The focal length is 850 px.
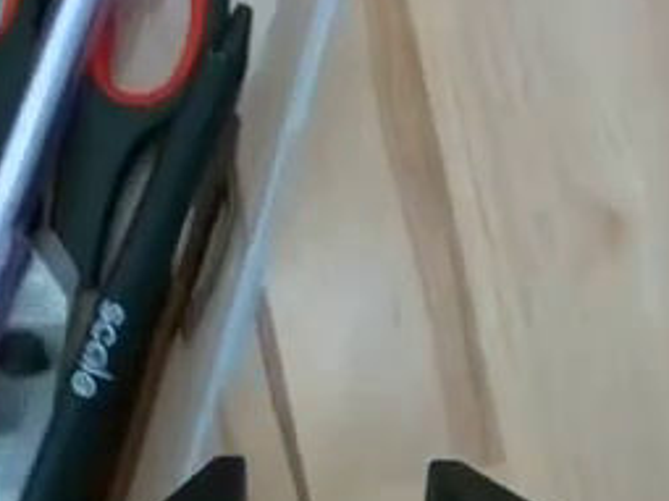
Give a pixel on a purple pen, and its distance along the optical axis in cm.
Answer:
(6, 208), 16.3 cm

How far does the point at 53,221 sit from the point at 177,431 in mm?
51

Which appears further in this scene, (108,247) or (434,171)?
(434,171)

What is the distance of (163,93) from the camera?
175 millimetres

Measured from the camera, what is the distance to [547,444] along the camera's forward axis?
189mm

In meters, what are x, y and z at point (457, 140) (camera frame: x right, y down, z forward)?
(0.027, -0.024, 0.197)

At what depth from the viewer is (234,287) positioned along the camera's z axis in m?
0.185

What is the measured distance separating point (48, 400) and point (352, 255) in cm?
7.3

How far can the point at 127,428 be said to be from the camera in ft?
0.546

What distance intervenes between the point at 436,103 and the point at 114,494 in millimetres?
111

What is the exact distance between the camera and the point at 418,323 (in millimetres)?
189

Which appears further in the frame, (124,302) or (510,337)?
(510,337)

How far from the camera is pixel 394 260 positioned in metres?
0.191

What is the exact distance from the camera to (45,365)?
6.77 inches

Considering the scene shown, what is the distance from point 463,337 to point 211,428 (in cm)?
5.9

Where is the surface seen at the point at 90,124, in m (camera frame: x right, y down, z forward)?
(-0.050, -0.025, 0.173)

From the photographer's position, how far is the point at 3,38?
17.1 centimetres
